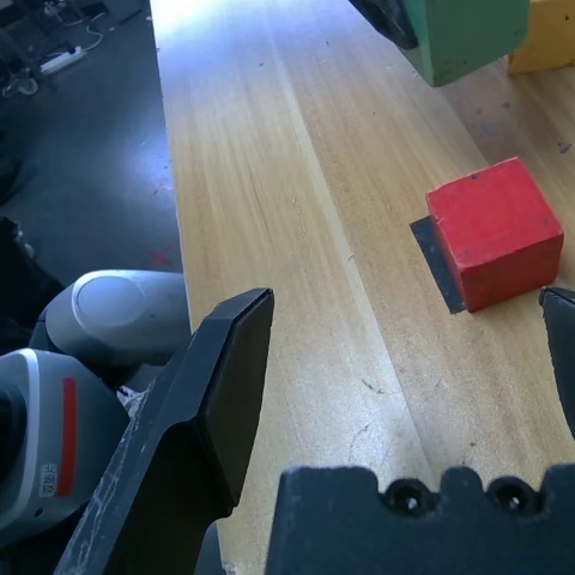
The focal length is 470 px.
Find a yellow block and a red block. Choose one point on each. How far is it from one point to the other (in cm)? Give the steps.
Yellow block: pixel (557, 30), depth ≈ 24.5 cm
Red block: pixel (498, 230), depth ≈ 17.9 cm
Offset across the image ≈ 12.5 cm
Depth offset = 24.5 - 17.9 = 6.6 cm
Total distance = √(offset across the image² + depth offset²) = √(12.5² + 6.6²) = 14.1 cm
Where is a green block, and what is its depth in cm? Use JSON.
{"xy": [464, 35], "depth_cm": 17.5}
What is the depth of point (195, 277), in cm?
26.1
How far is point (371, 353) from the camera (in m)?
0.213
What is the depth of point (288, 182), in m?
0.278
